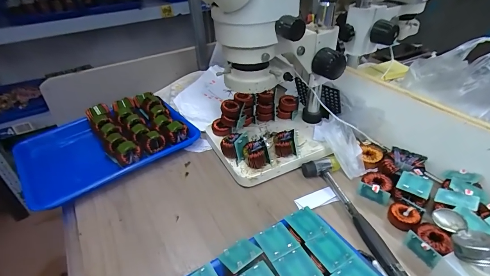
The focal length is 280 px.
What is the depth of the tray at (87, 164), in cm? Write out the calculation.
Endpoints: (23, 198), (197, 128)
Actual span: about 40.0 cm
Apparent span = sqrt((197 - 23)^2 + (198 - 128)^2) = 188 px
Distance from the camera = focal length * actual span / apparent span = 280 * 40.0 / 188 = 59.6 cm
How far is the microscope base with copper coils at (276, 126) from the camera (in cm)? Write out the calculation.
Endpoints: (223, 163), (314, 125)
Actual span: about 20.3 cm
Apparent span = sqrt((314 - 223)^2 + (163 - 125)^2) = 99 px
Distance from the camera = focal length * actual span / apparent span = 280 * 20.3 / 99 = 57.4 cm
